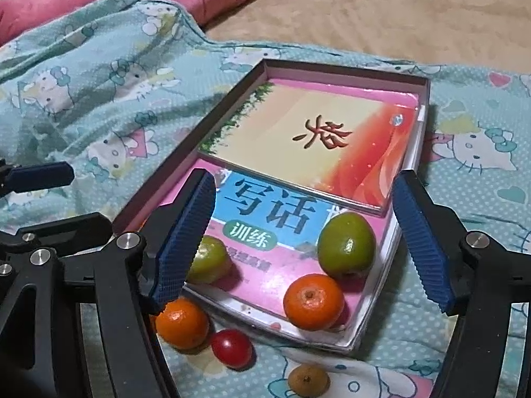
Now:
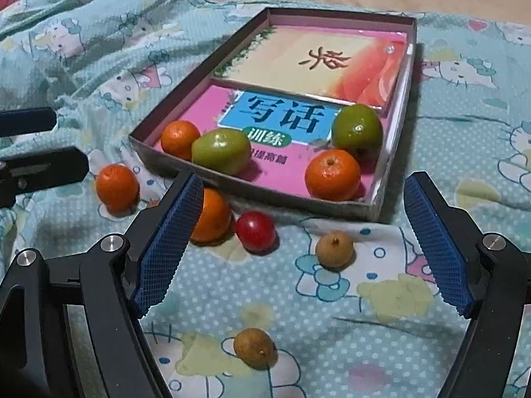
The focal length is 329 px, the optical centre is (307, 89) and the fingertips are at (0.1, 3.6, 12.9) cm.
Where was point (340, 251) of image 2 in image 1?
[312, 386]
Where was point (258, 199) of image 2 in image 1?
[235, 318]
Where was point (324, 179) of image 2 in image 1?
[301, 312]
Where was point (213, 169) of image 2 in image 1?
[192, 280]
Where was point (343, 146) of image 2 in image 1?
[328, 270]
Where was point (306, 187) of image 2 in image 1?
[284, 312]
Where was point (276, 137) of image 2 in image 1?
[261, 237]
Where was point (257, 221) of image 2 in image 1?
[232, 341]
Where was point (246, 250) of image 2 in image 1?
[222, 363]
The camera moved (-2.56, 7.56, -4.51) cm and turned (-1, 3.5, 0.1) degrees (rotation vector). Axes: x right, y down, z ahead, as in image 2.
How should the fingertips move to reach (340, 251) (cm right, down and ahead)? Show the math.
Match in image 1: (312, 386)
Lens distortion: too large to triangulate
Estimated depth: about 18.4 cm
Right of the camera: about 2.1 cm
Down from the camera: about 9.9 cm
From the fingertips = (right, down, depth) - fingertips = (2.1, 9.9, 18.4) - (0.1, 3.6, 12.9) = (2.0, 6.3, 5.5) cm
Would closing now pinch that exact spot? no
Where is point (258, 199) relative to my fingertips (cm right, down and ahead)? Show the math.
Match in image 1: (235, 318)
Lens distortion: too large to triangulate
Estimated depth: about 22.8 cm
Right of the camera: about -3.5 cm
Down from the camera: about 8.0 cm
From the fingertips = (right, down, depth) - fingertips = (-3.5, 8.0, 22.8) - (0.1, 3.6, 12.9) = (-3.6, 4.4, 9.9) cm
Would closing now pinch that exact spot? no
